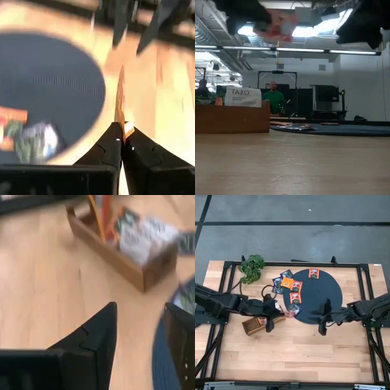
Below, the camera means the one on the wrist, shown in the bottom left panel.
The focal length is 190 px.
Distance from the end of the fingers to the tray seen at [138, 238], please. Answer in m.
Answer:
0.21
